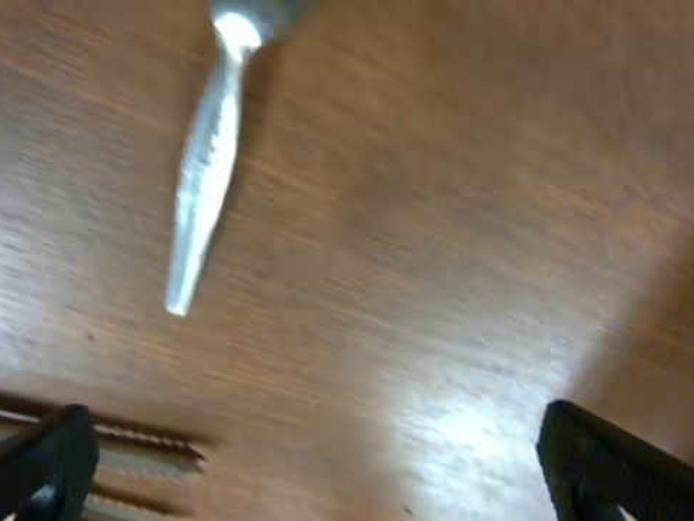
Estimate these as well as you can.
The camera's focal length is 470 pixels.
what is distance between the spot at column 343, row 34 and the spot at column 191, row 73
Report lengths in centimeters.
Best guess: 5 cm.

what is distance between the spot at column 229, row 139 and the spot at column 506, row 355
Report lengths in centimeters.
Best guess: 13 cm.

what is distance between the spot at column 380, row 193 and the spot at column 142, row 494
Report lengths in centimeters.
Best guess: 15 cm.

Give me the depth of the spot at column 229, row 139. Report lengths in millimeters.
It's roughly 135 mm from the lens.

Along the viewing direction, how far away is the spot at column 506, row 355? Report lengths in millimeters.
179 mm or so.

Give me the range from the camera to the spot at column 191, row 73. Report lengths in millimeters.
Roughly 133 mm from the viewpoint.

